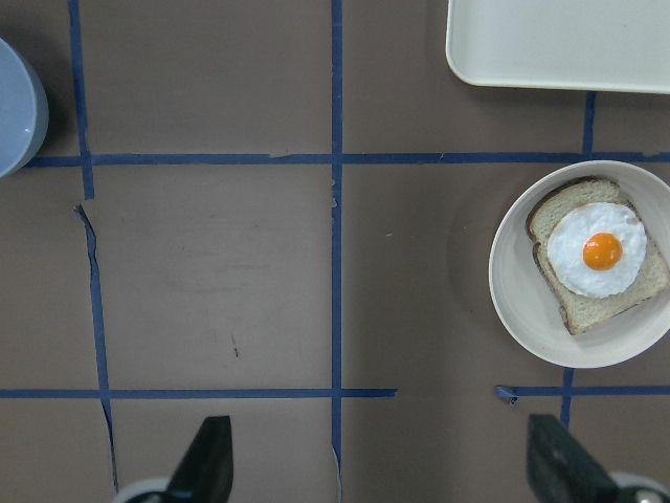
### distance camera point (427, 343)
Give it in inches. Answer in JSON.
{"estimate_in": 19.6}

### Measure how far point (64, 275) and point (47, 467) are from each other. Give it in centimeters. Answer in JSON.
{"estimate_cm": 21.6}

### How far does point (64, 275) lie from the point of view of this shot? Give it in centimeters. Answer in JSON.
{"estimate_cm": 48.5}

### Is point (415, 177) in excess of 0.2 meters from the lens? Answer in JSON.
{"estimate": true}

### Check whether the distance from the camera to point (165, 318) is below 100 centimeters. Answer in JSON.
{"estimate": true}

